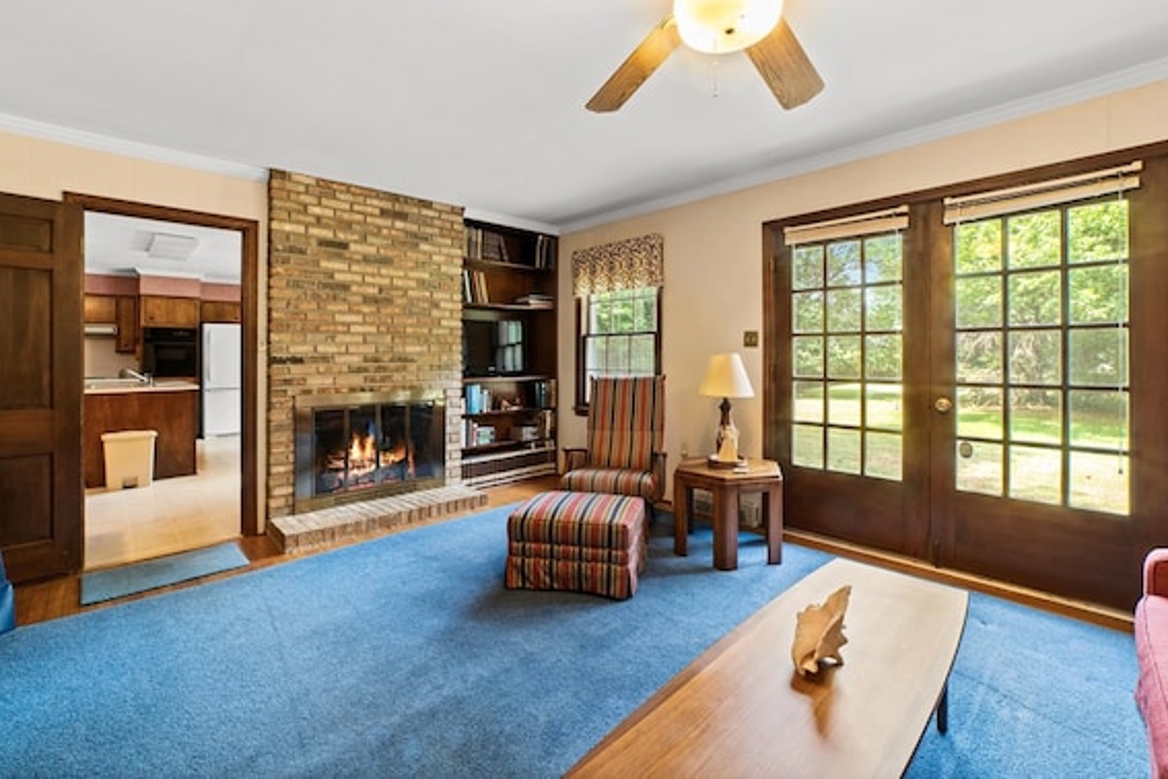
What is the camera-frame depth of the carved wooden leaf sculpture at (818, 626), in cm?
149.1
